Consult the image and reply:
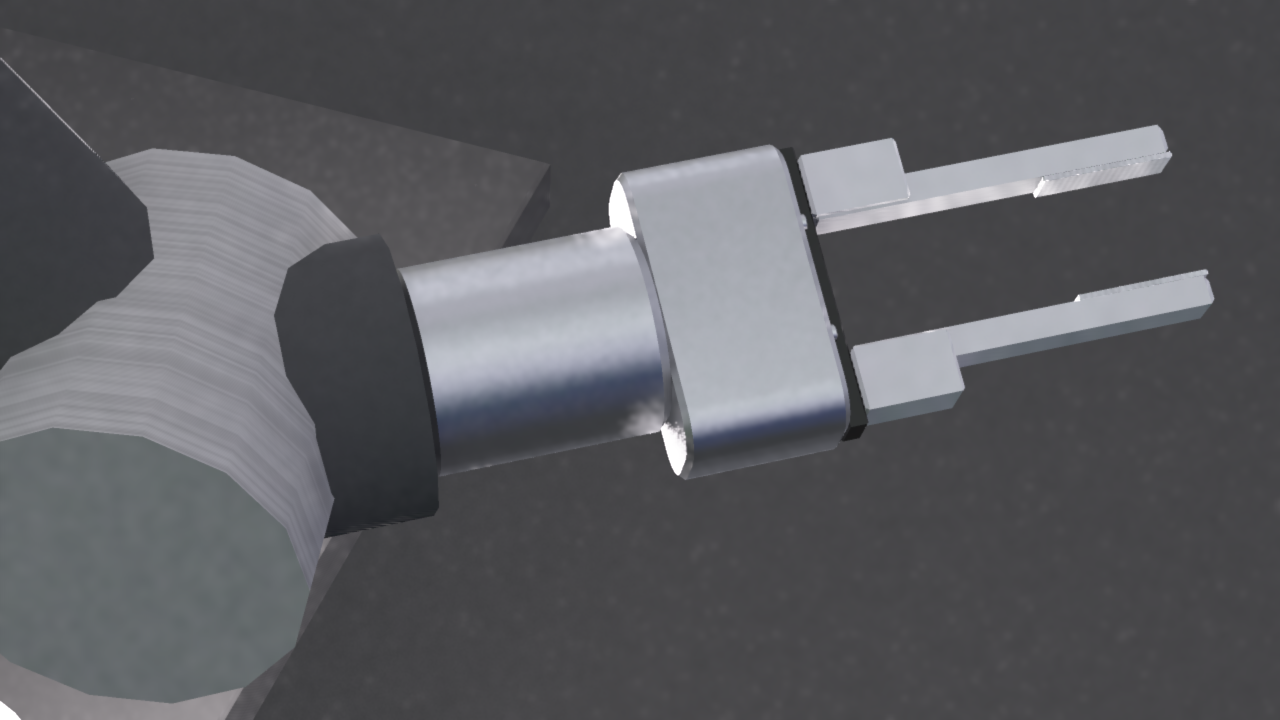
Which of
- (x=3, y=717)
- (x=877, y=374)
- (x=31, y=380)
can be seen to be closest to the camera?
(x=31, y=380)

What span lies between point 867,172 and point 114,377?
234 mm

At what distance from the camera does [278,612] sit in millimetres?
922

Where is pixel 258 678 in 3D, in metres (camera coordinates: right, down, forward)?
(-0.154, 0.129, 1.387)

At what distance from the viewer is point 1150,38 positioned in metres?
3.19

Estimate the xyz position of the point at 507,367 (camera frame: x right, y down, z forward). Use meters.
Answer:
(-0.037, 0.002, 0.947)

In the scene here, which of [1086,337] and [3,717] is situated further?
[3,717]

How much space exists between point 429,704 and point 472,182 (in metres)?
1.03

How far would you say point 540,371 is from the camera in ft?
3.11

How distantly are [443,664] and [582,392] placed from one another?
166.7 cm

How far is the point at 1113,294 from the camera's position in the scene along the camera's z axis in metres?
0.99

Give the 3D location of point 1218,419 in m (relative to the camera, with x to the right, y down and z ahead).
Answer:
(0.476, 0.049, 2.821)

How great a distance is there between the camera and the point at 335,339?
0.93 m

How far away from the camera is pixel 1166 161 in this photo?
1014 millimetres

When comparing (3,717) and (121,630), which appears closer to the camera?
(121,630)

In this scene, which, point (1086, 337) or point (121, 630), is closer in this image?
point (121, 630)

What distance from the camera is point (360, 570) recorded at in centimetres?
266.9

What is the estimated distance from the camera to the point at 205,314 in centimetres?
92.1

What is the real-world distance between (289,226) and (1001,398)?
191.7cm

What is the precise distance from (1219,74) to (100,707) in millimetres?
1989

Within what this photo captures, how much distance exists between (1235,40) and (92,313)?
7.880 ft

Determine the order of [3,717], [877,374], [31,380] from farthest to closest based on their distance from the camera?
[3,717] > [877,374] > [31,380]

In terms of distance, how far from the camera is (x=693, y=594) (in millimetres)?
2661
